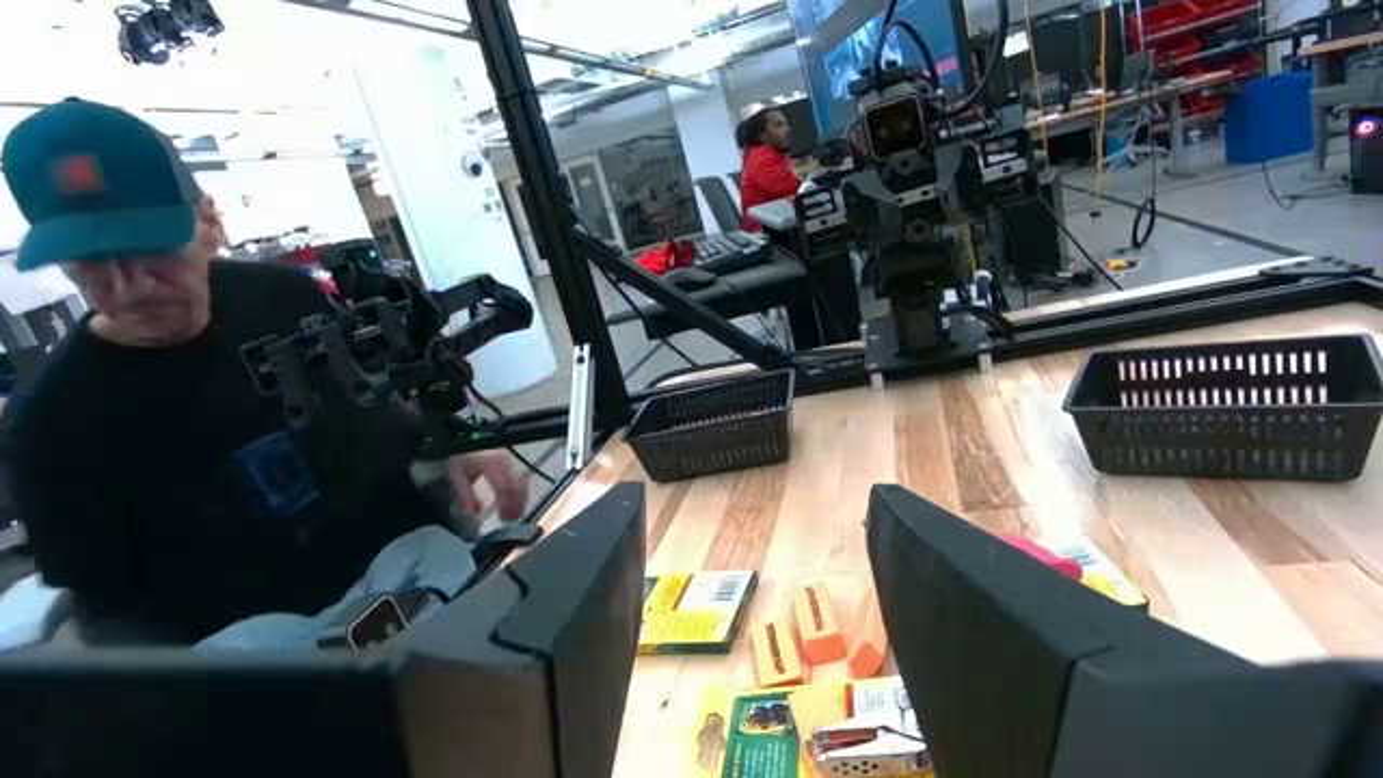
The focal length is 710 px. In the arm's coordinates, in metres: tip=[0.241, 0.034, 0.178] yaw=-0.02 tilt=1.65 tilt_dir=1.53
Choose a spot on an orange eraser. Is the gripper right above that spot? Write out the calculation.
Orange eraser: pixel (817, 627)
Spot straight below the gripper: below the picture
Gap right in the picture ≈ 0.007 m
Gap up in the picture ≈ 0.242 m
Picture right, in the arm's axes = (cos(yaw), sin(yaw)) = (cos(-0.02), sin(-0.02)) = (1.000, -0.020)
Picture up, in the arm's axes = (-sin(yaw), cos(yaw)) = (0.020, 1.000)
Move = gap right · picture right + gap up · picture up = 0.007 · (1.000, -0.020) + 0.242 · (0.020, 1.000) = (0.012, 0.242) m
Target = tip + move = (0.241, 0.034) + (0.012, 0.242) = (0.253, 0.276) m
Length of the move = √(0.012² + 0.242²) = 0.242 m
Lined up (within 0.02 m)? 0.242 ≥ 0.02, so no
